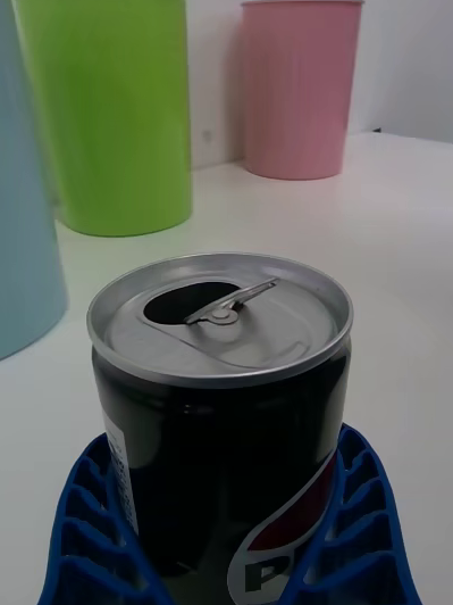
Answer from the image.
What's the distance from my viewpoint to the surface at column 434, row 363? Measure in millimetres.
282
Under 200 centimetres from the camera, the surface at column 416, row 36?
yes
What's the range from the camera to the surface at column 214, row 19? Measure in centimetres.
59.6
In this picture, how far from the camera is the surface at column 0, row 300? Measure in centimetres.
27.8
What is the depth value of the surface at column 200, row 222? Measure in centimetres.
49.9
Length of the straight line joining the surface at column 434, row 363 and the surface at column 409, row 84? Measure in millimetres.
878
